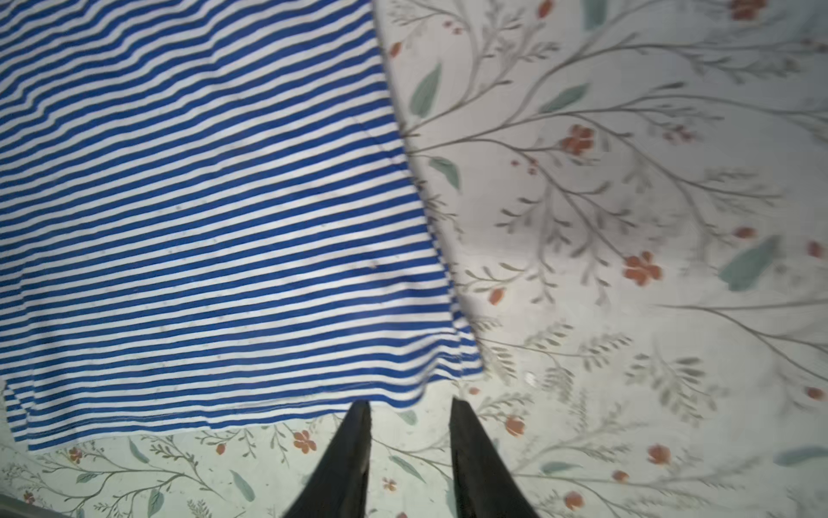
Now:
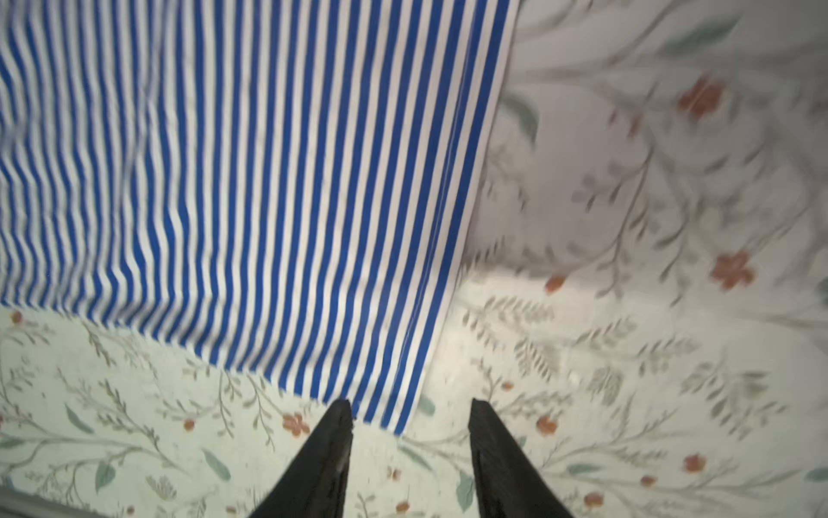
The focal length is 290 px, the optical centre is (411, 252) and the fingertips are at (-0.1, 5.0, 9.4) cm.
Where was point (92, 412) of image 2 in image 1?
[147, 443]
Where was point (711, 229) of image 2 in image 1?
[614, 237]
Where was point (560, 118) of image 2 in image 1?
[475, 169]
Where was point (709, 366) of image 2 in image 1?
[645, 356]
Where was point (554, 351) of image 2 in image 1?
[507, 355]
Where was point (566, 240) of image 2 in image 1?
[498, 259]
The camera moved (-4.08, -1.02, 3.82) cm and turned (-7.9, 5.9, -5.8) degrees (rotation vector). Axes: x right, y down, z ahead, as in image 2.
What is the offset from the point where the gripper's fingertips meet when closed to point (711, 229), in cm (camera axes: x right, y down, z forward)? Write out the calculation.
Same point in image 1: (614, 237)
Lens distortion: small
With the camera's turn undone = (614, 237) rotated by (7.9, -5.9, 5.8) degrees = (577, 217)
Parallax in x = 577 - 711 = -134 px
Pixels from centre = 577 - 411 = 166 px
Depth = (focal length · move right - pixels from centre · move ahead) / parallax = (290 · (-4.08) - 166 · 3.82) / (-134) = (-1183.2 - 634.12) / (-134) = -1817.32 / (-134) = 13.6 cm
Right of the camera ≈ 14.2 cm
Down from the camera ≈ -1.0 cm
Offset = (right, down, depth) - fingertips = (14.2, -1.0, 13.6) - (-0.1, 5.0, 9.4) = (14.3, -6.0, 4.2) cm
Between the fingers? no
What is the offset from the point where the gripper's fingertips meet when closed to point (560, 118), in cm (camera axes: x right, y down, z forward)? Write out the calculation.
Same point in image 1: (475, 169)
Lens distortion: small
With the camera's turn undone = (475, 169) rotated by (7.9, -5.9, 5.8) degrees = (457, 132)
Parallax in x = 457 - 560 = -103 px
Pixels from centre = 457 - 411 = 46 px
Depth = (focal length · move right - pixels from centre · move ahead) / parallax = (290 · (-4.08) - 46 · 3.82) / (-103) = (-1183.2 - 175.72) / (-103) = -1358.92 / (-103) = 13.2 cm
Right of the camera ≈ 6.8 cm
Down from the camera ≈ -5.7 cm
Offset = (right, down, depth) - fingertips = (6.8, -5.7, 13.2) - (-0.1, 5.0, 9.4) = (6.9, -10.7, 3.8) cm
Between the fingers? no
